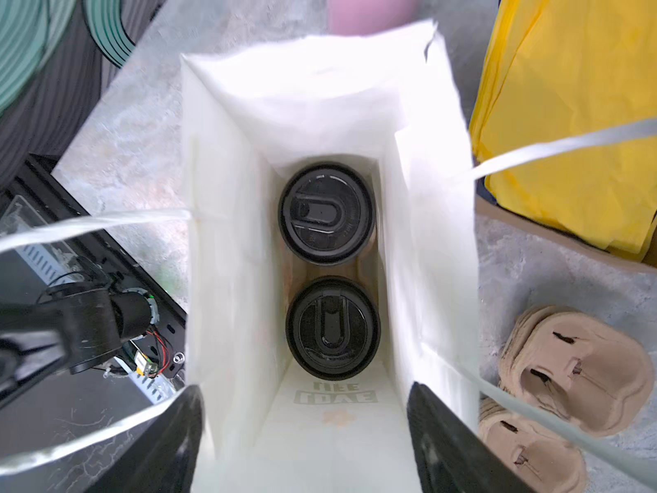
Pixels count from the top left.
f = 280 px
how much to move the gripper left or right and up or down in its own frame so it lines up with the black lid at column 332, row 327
right by 28 mm and down by 86 mm

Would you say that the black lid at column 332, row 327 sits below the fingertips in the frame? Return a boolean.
false

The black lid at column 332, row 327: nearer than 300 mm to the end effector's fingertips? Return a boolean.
true

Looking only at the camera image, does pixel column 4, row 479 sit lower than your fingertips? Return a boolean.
true

